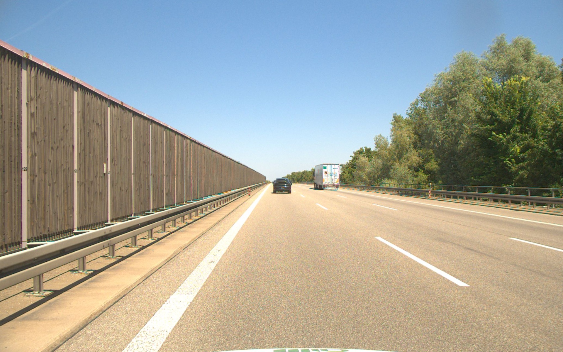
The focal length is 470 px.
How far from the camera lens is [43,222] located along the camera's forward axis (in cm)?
822

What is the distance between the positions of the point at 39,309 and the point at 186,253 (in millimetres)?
4495

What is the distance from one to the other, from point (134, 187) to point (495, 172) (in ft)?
101

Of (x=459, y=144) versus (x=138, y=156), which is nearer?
(x=138, y=156)

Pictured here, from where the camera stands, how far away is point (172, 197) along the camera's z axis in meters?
18.7

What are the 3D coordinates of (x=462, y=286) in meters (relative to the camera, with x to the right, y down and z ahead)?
(2.61, 1.60, 7.01)

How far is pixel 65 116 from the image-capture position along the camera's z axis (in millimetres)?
9174

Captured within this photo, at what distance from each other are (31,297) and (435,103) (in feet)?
158

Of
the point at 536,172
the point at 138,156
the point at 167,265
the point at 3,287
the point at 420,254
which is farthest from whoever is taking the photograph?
the point at 536,172

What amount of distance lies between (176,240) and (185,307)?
18.4 ft

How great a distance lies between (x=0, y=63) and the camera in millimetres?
6995

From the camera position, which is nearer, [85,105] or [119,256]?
[119,256]

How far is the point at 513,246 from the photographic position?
38.1 feet

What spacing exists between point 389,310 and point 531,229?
12.4 metres

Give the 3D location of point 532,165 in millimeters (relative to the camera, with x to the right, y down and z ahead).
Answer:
(16325, -508, 31405)

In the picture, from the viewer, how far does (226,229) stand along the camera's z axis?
14.6 m

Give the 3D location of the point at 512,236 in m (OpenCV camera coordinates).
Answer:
(6.55, 1.75, 13.72)

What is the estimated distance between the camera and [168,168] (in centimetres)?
1806

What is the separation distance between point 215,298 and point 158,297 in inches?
29.2

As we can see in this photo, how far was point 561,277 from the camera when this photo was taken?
7.84 m

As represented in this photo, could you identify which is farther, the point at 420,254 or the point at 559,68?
the point at 559,68

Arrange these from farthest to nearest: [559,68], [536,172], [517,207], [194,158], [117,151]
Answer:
[559,68] → [536,172] → [517,207] → [194,158] → [117,151]

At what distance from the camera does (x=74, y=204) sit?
958 cm
